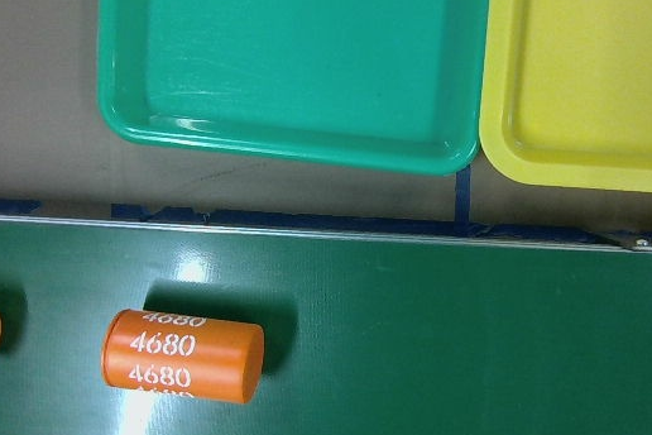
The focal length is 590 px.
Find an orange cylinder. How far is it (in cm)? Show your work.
Position in the image: (169, 353)
Opposite edges: (104, 345), (260, 365)
Size in the image = √((260 − 104)² + (365 − 345)²) = 157 px
Actual size ≈ 8.6 cm
Depth = focal length × actual size / size in the image = 590 × 8.6 / 157 = 32.3 cm
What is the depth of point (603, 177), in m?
0.369
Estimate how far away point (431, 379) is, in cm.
35.2
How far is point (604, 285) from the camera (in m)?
0.339
